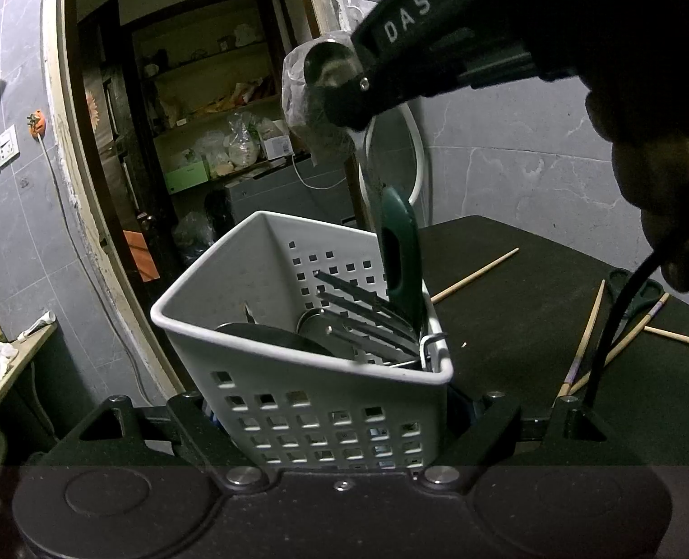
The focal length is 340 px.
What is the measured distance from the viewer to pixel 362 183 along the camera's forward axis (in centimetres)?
71.9

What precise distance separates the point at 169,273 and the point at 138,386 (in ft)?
2.678

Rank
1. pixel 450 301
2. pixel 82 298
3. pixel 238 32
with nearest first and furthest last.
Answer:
pixel 450 301 → pixel 82 298 → pixel 238 32

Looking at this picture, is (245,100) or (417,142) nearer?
(417,142)

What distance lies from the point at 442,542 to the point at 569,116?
0.522 metres

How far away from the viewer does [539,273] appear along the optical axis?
40.2 centimetres

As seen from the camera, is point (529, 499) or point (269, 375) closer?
point (529, 499)

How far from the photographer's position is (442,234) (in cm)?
60.2

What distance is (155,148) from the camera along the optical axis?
1689 mm

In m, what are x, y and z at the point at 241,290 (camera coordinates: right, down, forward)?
(-0.047, 0.005, 0.150)

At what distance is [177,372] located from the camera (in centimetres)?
95.0

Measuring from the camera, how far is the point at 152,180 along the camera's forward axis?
1.401 m

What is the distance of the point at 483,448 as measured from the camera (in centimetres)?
6.7

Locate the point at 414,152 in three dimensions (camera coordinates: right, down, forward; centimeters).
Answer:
(17.1, -31.3, 77.4)

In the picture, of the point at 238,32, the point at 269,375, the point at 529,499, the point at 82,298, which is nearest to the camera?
the point at 529,499

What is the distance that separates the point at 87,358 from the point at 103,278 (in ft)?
0.850

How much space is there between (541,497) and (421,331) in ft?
0.234

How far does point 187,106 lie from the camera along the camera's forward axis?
1691 millimetres

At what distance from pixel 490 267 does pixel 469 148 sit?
1.039 ft

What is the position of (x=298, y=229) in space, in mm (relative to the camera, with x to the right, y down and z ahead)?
(-26, -28, 188)

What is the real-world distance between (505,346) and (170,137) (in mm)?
2104

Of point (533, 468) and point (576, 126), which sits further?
point (576, 126)

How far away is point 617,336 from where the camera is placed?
9.84 inches
